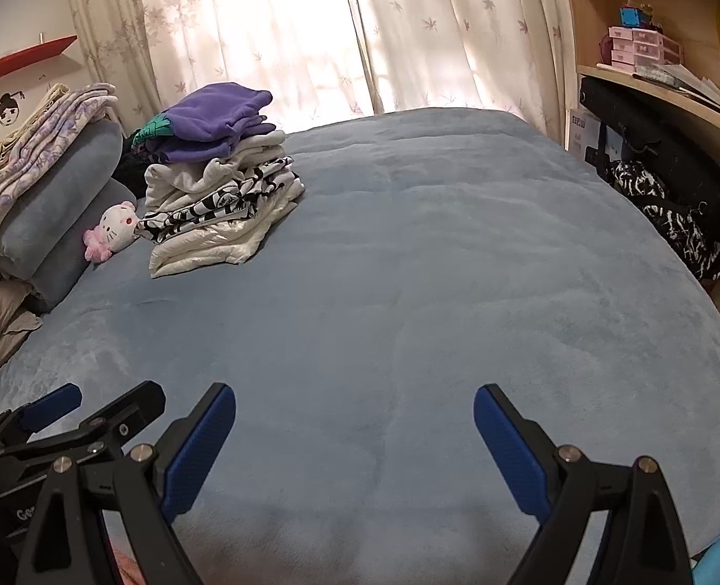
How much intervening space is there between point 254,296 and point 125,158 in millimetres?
1220

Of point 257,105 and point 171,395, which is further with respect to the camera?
point 257,105

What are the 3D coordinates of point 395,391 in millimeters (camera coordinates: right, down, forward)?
(39, 106, 331)

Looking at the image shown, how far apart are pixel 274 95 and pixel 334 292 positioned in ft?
3.96

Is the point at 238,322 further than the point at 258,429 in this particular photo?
Yes

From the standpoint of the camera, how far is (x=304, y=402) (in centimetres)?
33.8

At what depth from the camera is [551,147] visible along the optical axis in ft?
2.51

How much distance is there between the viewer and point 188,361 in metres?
0.41

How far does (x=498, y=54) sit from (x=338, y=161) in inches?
33.00

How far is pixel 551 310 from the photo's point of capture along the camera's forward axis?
37.5 centimetres

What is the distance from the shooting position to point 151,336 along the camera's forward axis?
47.5cm

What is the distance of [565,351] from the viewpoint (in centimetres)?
32.5

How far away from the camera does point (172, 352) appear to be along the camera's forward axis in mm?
433

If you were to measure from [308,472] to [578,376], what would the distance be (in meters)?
0.31

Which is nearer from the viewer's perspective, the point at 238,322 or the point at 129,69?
the point at 238,322

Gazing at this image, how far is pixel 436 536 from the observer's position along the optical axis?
0.21 metres

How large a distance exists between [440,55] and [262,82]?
2.567 ft

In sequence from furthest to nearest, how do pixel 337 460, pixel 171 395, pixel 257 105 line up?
pixel 257 105 > pixel 171 395 > pixel 337 460

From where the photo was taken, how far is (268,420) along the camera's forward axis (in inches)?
12.72

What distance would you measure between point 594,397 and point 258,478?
14.59 inches

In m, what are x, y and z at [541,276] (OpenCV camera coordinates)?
(0.272, -0.025, 0.423)

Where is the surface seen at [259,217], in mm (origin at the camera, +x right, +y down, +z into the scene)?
(-197, -149, 595)

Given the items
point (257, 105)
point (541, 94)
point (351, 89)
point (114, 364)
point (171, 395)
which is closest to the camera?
point (171, 395)
